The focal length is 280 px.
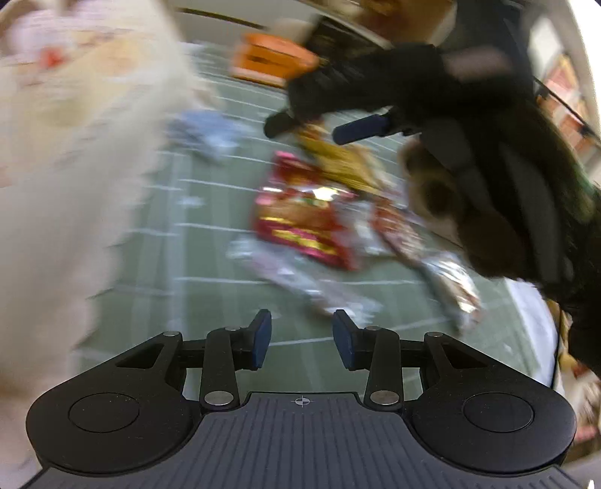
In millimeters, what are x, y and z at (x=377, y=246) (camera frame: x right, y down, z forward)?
(79, -2, 282)

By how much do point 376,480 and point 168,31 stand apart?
0.36 m

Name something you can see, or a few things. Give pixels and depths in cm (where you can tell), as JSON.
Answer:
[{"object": "dark sleeve", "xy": [587, 307]}, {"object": "green gridded mat", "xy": [210, 263], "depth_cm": 20.0}]

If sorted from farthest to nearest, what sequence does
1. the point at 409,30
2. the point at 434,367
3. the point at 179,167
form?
the point at 409,30
the point at 179,167
the point at 434,367

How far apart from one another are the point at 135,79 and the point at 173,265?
162mm

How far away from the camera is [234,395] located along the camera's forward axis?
0.06 meters

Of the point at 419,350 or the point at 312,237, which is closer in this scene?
the point at 419,350

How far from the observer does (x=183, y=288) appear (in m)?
0.18

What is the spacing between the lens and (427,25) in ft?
3.63

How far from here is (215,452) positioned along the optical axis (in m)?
0.04

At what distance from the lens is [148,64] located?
0.19m

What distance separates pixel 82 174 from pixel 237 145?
0.630ft

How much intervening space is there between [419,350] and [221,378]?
0.212 feet

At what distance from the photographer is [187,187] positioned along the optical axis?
0.763ft

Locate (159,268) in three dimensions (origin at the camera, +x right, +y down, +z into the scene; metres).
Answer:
(-0.098, 0.014, 0.178)

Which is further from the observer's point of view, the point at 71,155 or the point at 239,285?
the point at 239,285

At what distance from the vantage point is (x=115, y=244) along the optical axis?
168 millimetres

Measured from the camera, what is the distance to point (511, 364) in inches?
11.78
